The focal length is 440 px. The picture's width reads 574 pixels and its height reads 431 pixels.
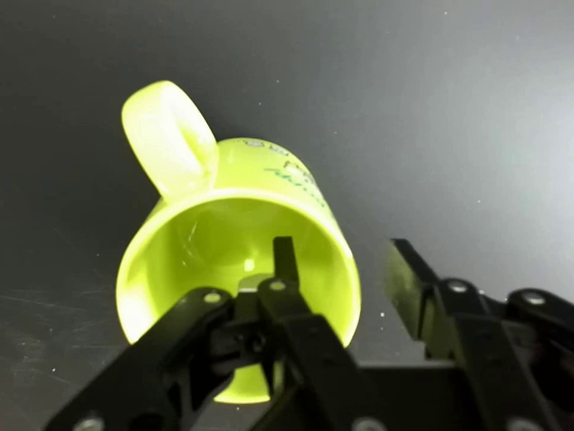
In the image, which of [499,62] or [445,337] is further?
[499,62]

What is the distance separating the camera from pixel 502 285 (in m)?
0.27

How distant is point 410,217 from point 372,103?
2.67 inches

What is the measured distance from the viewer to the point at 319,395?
76 millimetres

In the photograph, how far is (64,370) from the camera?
272 millimetres

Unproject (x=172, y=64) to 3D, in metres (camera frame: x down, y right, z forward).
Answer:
(-0.074, -0.057, 0.214)

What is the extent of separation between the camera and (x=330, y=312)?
16.6 cm

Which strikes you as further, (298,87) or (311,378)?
(298,87)

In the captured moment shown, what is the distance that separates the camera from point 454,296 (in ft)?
0.41

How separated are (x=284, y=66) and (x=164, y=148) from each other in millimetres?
103

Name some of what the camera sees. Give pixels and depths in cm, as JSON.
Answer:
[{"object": "mug", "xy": [232, 240], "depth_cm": 22.6}]

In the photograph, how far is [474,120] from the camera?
0.23 m

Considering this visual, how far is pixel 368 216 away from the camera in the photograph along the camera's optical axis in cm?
24.9

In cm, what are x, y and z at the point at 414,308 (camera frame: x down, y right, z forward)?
(3.0, 4.1, 14.2)

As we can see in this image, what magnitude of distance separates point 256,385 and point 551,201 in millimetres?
198

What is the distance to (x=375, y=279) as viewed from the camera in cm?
26.3

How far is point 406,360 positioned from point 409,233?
89 mm

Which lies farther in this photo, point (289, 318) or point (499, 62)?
point (499, 62)
